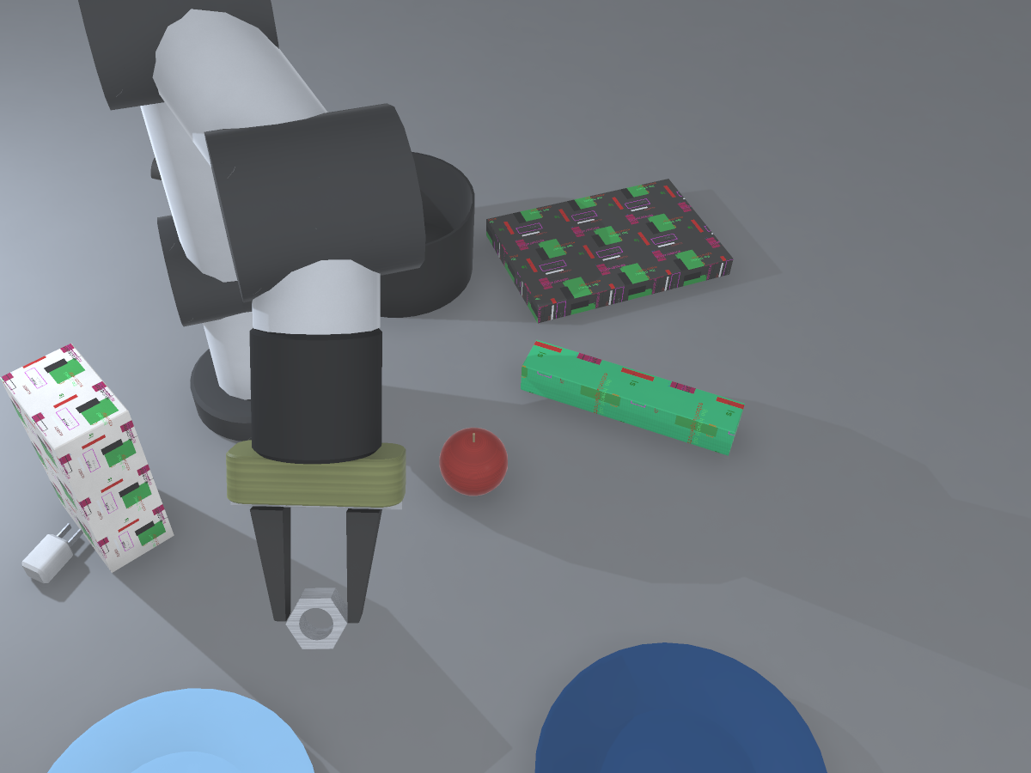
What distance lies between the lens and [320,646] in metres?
0.622

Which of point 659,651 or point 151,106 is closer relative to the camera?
point 151,106

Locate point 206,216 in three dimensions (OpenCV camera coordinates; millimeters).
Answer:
(-226, -125, 761)

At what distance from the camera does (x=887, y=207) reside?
126.6 cm

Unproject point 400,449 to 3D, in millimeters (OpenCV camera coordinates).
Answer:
(-68, 37, 614)

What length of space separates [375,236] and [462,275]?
56.5 centimetres

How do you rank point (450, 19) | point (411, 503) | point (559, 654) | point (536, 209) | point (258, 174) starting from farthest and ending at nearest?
point (450, 19)
point (536, 209)
point (411, 503)
point (559, 654)
point (258, 174)

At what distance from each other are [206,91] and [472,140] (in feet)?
2.581

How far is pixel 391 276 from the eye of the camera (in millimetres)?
1061

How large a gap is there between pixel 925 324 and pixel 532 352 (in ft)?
1.447

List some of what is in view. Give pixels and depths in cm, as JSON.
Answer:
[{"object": "nut", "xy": [313, 634], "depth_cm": 62.8}, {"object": "box", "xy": [631, 397], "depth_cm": 99.3}]

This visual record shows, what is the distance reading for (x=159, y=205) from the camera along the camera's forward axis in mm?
1221

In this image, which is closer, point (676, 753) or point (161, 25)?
point (161, 25)

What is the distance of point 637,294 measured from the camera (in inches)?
44.66

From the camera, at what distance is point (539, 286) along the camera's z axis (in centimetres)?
111.1

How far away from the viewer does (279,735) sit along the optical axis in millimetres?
777

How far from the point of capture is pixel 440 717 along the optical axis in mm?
807

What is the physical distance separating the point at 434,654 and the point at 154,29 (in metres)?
0.512
